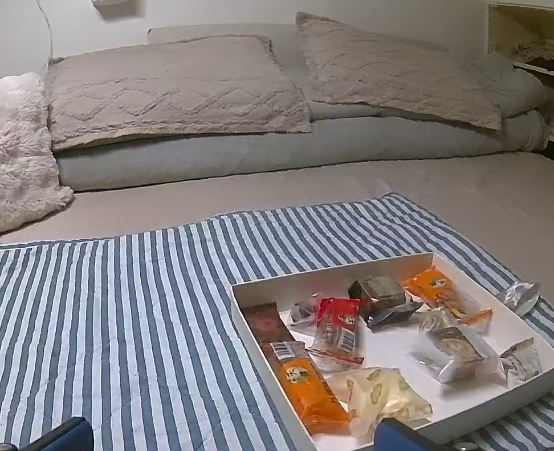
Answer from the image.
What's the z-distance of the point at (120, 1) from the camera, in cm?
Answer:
Its depth is about 110.5 cm.
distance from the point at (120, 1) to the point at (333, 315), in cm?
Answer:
Best guess: 114.3 cm.
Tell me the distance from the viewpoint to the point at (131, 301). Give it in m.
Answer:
The point at (131, 301) sits about 0.557 m away.
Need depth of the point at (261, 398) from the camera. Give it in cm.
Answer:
Around 39.8 cm.
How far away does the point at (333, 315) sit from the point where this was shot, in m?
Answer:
Around 0.474 m.
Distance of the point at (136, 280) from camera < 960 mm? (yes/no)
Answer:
Yes.
